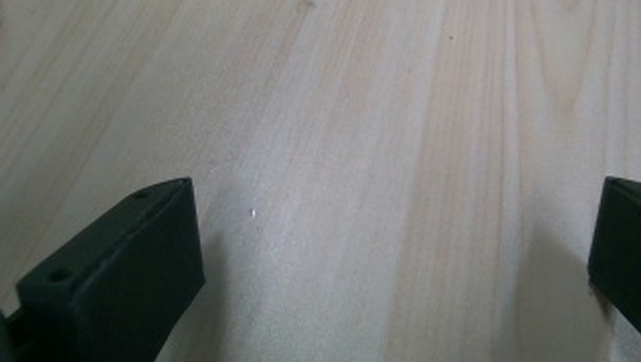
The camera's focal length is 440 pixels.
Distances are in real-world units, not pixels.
A straight line from pixel (178, 284) to pixel (579, 304) would be 8.4 centimetres long.
The distance from the camera to pixel (561, 320) is 9.2 centimetres.
The depth of pixel (470, 298) is 9.5 centimetres.
In the comparison between pixel (332, 322) and pixel (41, 122), the closer to the camera is pixel (332, 322).
The z-distance from the camera to pixel (178, 284) is 8.1 centimetres.
Relative to the camera, pixel (579, 304) sits at a depth of 9.3 centimetres.
